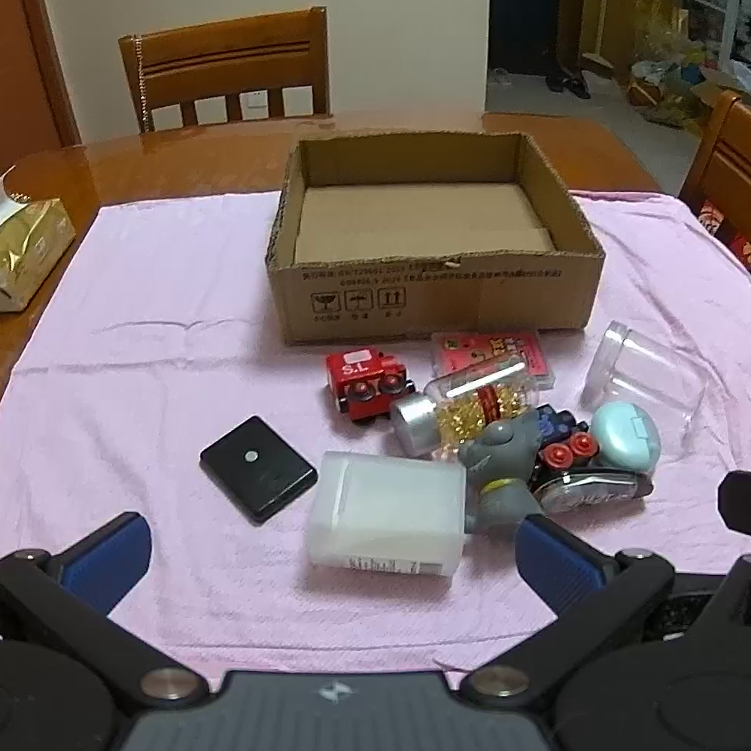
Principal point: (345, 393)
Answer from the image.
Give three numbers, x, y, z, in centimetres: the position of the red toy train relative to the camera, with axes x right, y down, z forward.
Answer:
(2.3, -0.3, 37.5)
